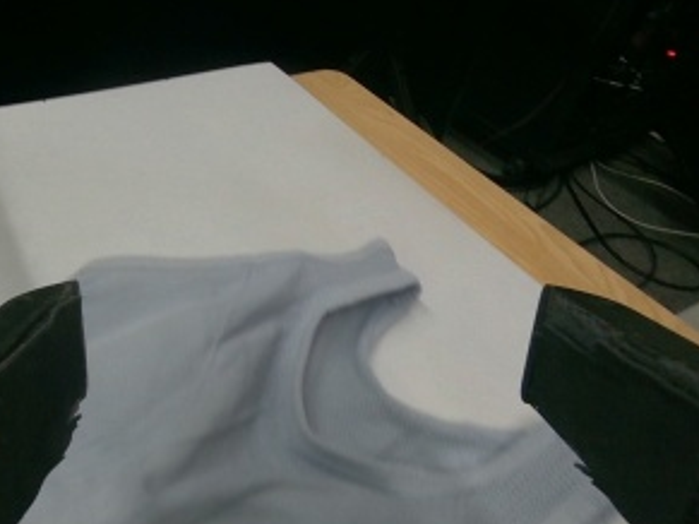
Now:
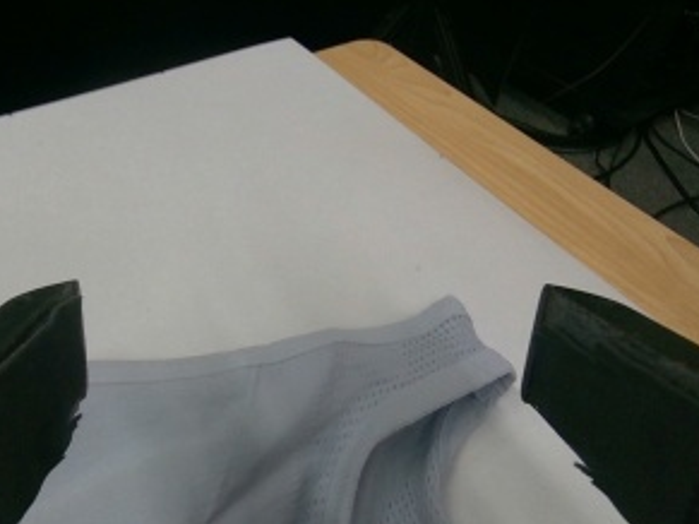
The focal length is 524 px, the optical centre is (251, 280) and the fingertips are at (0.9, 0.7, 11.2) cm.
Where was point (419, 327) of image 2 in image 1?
[357, 256]
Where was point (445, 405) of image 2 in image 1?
[370, 297]
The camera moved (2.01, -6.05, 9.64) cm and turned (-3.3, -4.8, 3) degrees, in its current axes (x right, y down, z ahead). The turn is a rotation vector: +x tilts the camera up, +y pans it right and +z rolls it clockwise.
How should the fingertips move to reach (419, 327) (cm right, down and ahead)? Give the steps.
Match in image 1: (357, 256)
Lens distortion: small
With the camera's turn undone = (357, 256) rotated by (3.3, 4.8, -3) degrees = (402, 218)
Parallax in y = 218 - 327 = -109 px
Pixels from centre = 218 - 280 = -62 px
Depth = (focal length × move down - pixels from centre × move ahead) / parallax = (524 × (-6.05) - (-62) × 9.64) / (-109) = (-3170.2 - (-597.68)) / (-109) = -2572.52 / (-109) = 23.6 cm
Right of the camera = (x - centre x) × depth / focal length = (419 - 251) × 23.6 / 524 = 7.6 cm
Down from the camera = (y - centre y) × depth / focal length = (327 - 280) × 23.6 / 524 = 2.1 cm
From the fingertips = (right, down, depth) - fingertips = (7.6, 2.1, 23.6) - (0.9, 0.7, 11.2) = (6.7, 1.4, 12.4) cm
Is that point where the fingertips would close? no
